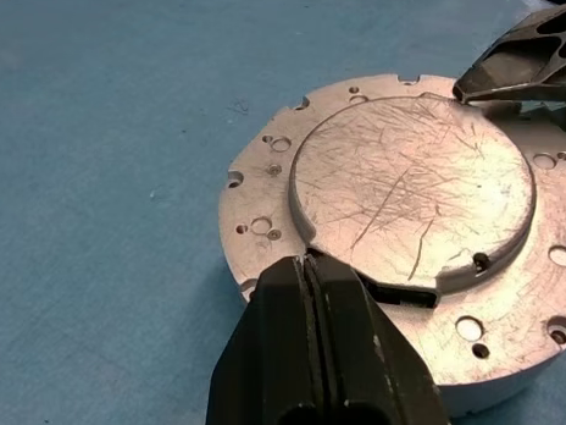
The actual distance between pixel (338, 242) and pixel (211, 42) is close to 20 cm.
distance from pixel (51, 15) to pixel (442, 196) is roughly 28 cm
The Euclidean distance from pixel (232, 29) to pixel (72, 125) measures 11 cm.
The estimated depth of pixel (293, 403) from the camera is 6 cm.
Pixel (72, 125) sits 22 cm from the camera.
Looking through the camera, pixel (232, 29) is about 28 cm away.
